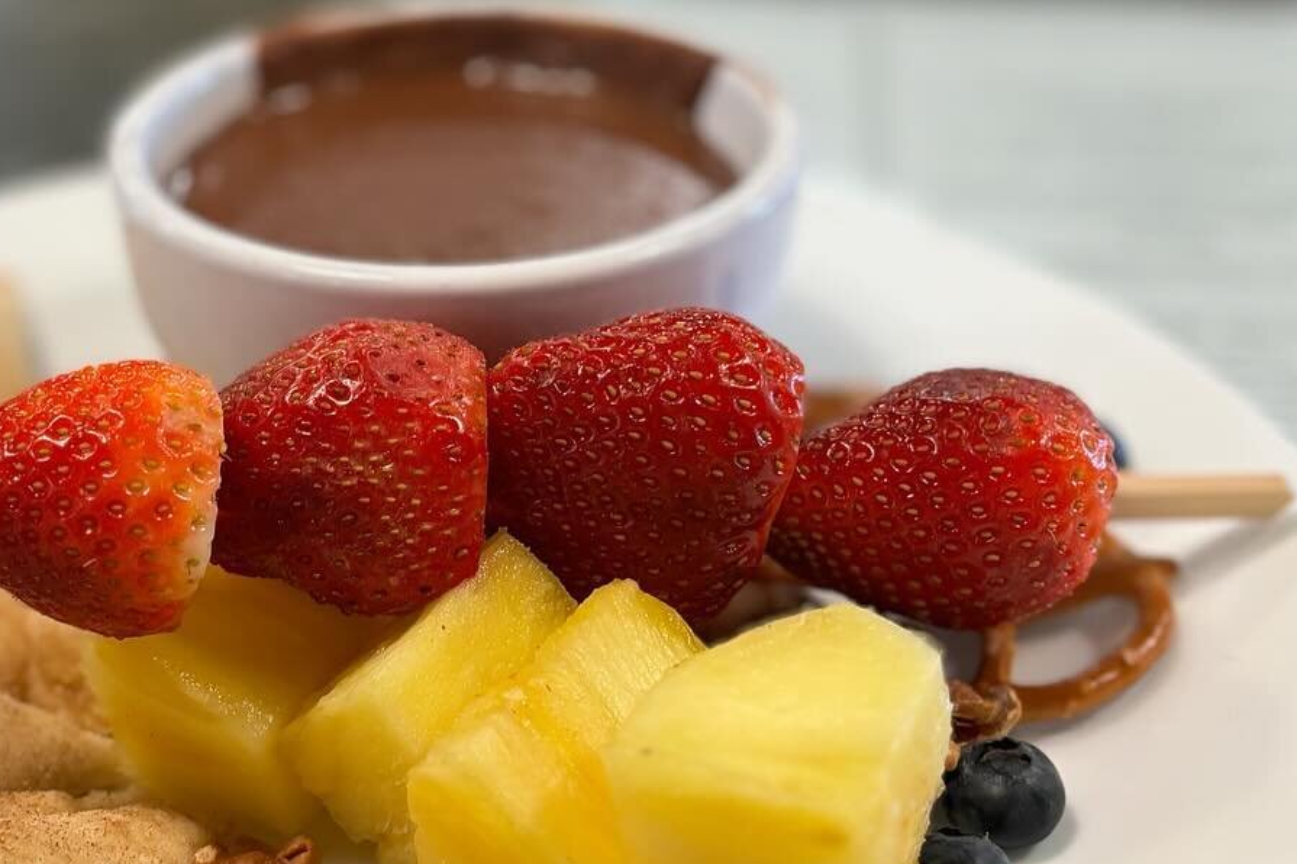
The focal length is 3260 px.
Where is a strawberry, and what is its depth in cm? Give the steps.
Pixel: (954, 499)
Edge pixels: (774, 531), (1115, 470)
Apparent size = sqrt((1115 - 774)^2 + (531 - 470)^2) = 346 px
Actual size: about 4.5 cm
Distance from the camera = focal length * actual size / apparent size = 3260 * 4.5 / 346 = 42.4 cm
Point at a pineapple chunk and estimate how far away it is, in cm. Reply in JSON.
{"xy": [778, 822], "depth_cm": 36.1}
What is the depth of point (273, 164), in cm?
52.2
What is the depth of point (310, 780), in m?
0.416
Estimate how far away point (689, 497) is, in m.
0.412
